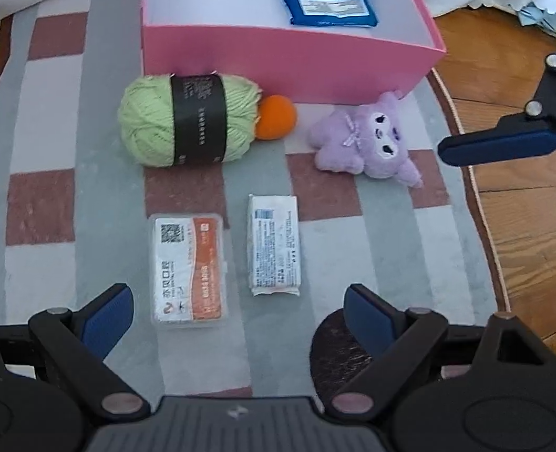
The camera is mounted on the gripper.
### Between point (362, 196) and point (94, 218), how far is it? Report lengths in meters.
~0.255 meters.

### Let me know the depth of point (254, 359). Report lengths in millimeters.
~314 millimeters.

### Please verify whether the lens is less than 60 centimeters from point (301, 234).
Yes.

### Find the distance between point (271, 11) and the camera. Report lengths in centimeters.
~42.3 centimeters.

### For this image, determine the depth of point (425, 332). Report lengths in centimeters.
~9.0 centimeters.

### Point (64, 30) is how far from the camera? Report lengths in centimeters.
~35.1 centimeters.

